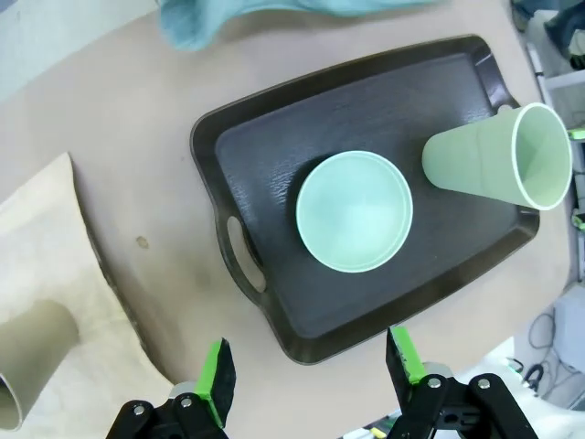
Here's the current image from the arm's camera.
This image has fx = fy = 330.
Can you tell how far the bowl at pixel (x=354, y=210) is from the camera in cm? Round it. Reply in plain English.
That's 33 centimetres.

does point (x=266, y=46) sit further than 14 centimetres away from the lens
yes

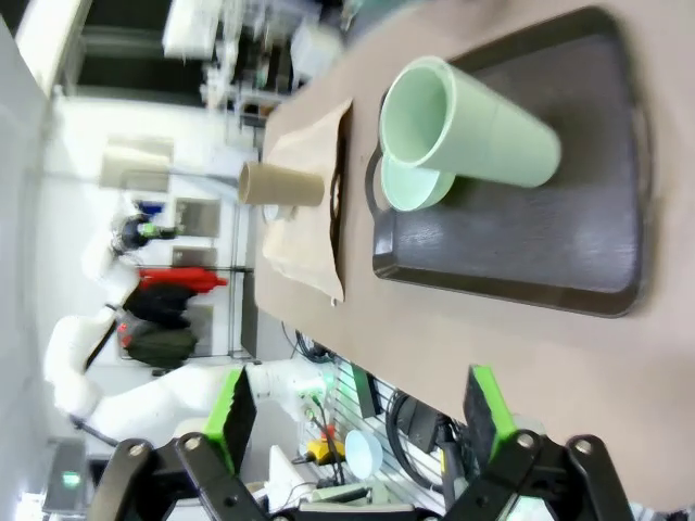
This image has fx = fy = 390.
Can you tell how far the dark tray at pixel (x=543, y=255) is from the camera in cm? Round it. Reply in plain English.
That's 36 centimetres.

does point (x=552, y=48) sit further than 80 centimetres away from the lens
no

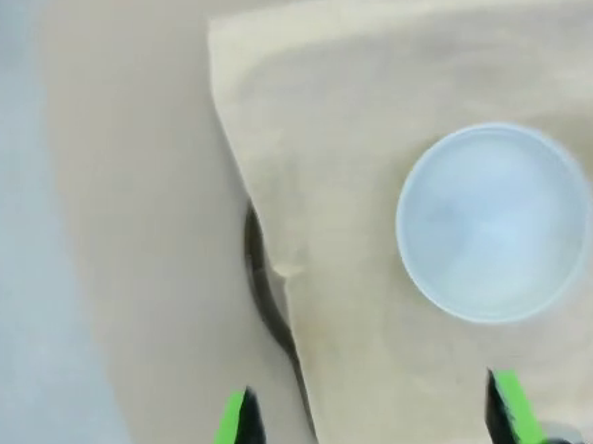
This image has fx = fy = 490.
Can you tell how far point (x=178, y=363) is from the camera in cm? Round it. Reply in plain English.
That's 34 centimetres.

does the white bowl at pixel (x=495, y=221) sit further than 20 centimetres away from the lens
yes

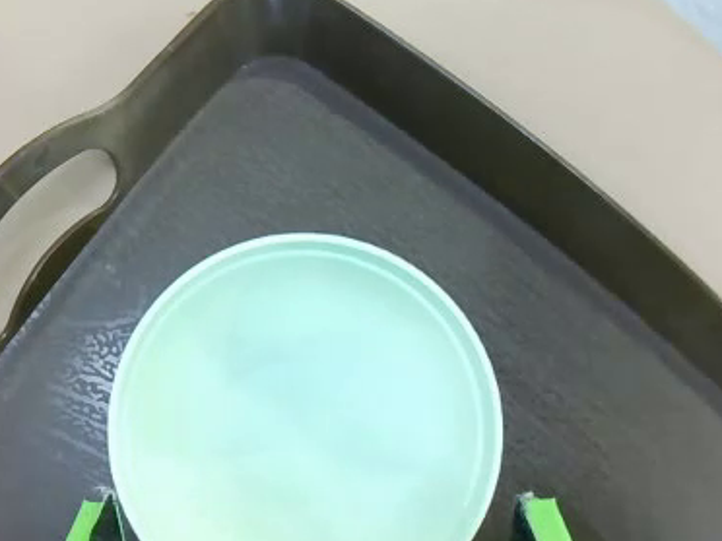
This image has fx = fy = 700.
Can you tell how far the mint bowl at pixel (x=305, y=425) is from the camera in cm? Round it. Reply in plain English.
That's 21 centimetres.

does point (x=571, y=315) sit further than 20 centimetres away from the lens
yes

